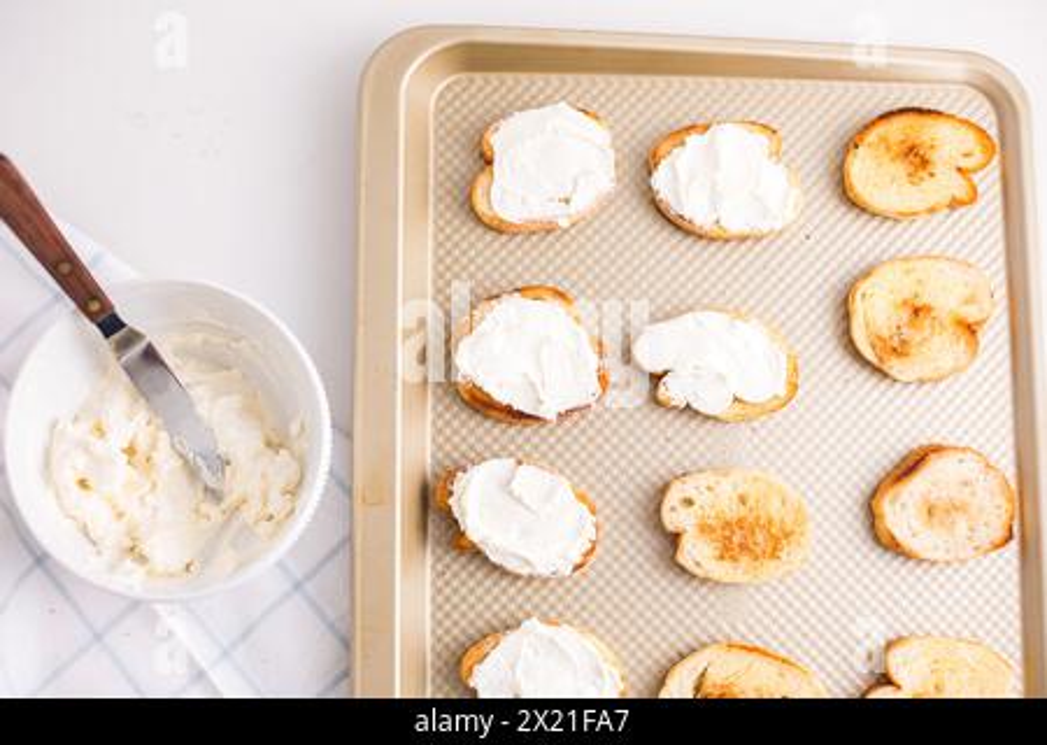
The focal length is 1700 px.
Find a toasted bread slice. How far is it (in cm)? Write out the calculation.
Pixel: (738, 676)
Opposite edges: (668, 673), (820, 683)
Size in pixels = √((820 − 668)² + (683 − 673)²) = 152 px
Actual size ≈ 7.3 cm
Depth = focal length × actual size / size in pixels = 1700 × 7.3 / 152 = 81.6 cm
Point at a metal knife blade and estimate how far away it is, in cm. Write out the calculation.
Pixel: (166, 401)
Opposite edges: (110, 315), (222, 490)
Size in pixels = √((222 − 110)² + (490 − 315)²) = 208 px
Actual size ≈ 9.7 cm
Depth = focal length × actual size / size in pixels = 1700 × 9.7 / 208 = 79.3 cm
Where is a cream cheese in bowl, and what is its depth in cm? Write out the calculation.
Pixel: (157, 480)
Opposite edges: (59, 504), (298, 424)
Size in pixels = √((298 − 59)² + (504 − 424)²) = 252 px
Actual size ≈ 11.9 cm
Depth = focal length × actual size / size in pixels = 1700 × 11.9 / 252 = 80.3 cm
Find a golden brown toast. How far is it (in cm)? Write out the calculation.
Pixel: (943, 669)
Opposite edges: (887, 669), (1013, 671)
Size in pixels = √((1013 − 887)² + (671 − 669)²) = 126 px
Actual size ≈ 6.1 cm
Depth = focal length × actual size / size in pixels = 1700 × 6.1 / 126 = 82.3 cm
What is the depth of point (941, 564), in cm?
84.0
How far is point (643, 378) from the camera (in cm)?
84.0
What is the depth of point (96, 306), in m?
0.78
